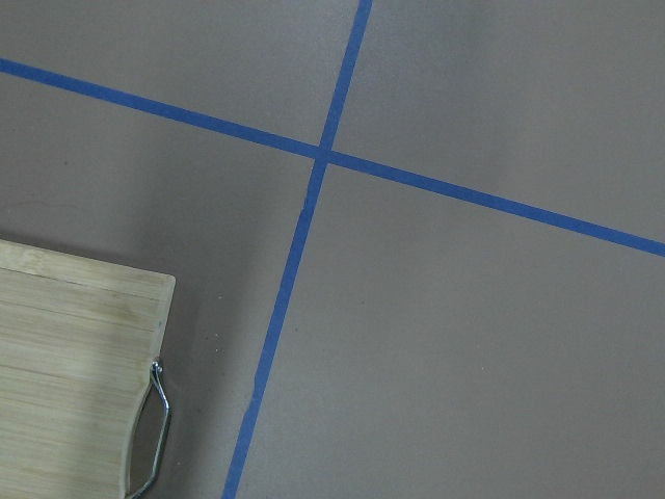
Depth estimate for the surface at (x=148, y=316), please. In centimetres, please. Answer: 34.9 cm.
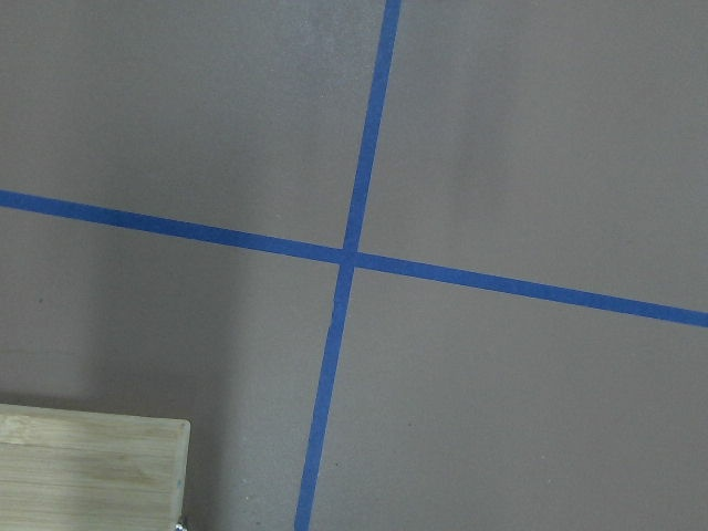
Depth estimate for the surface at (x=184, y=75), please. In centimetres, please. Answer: 32.6 cm.
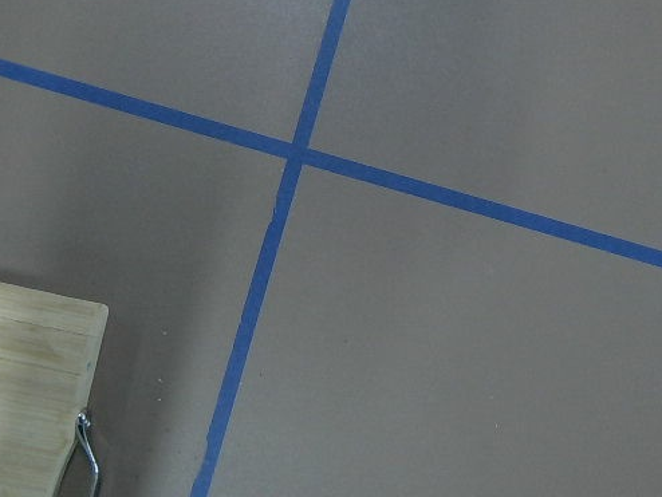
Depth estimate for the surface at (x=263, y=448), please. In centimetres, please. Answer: 37.4 cm.
